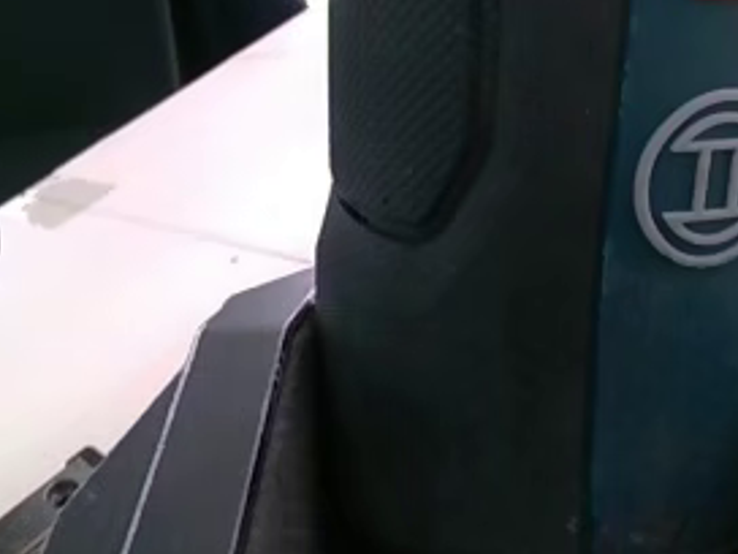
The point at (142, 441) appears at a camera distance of 3in.
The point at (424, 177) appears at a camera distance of 3in.
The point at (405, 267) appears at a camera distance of 3in.
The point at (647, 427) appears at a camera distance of 3in.
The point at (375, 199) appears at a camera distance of 3in.
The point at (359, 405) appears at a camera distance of 3in.
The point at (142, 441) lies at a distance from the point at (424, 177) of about 1in.
